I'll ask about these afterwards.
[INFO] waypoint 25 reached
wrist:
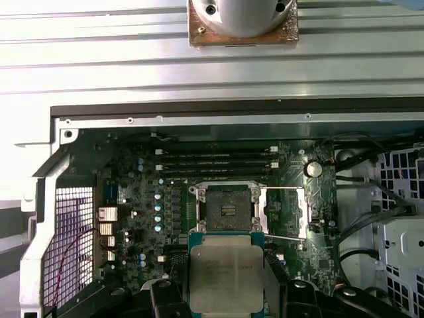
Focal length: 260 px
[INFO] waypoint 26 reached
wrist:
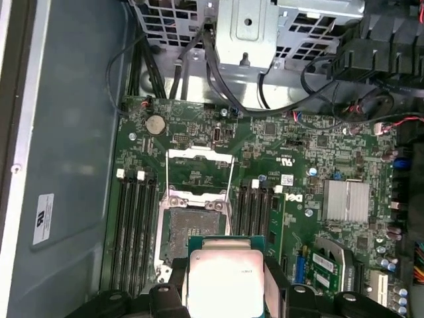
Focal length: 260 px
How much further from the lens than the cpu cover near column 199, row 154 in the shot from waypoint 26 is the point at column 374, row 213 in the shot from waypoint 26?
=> 2 inches
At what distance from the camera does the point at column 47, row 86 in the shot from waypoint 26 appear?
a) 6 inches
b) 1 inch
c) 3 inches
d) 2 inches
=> a)
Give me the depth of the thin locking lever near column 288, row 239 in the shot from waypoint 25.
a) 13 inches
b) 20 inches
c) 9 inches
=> a)
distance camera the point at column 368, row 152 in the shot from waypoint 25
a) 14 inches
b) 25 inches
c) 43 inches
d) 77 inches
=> a)
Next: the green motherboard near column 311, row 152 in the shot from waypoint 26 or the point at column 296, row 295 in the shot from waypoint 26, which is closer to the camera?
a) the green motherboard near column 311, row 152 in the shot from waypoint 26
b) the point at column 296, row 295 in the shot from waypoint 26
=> b)
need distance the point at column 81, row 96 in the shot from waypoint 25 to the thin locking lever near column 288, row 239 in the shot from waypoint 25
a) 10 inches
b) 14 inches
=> b)
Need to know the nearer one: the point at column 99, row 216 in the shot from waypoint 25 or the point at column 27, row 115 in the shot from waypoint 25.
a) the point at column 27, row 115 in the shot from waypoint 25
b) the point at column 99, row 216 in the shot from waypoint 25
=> a)
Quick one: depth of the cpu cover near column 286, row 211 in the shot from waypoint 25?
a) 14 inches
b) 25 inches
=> a)
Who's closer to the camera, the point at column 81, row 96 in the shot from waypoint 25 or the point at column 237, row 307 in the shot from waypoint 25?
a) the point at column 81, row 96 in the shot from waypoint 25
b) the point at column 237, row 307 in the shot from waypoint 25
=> b)
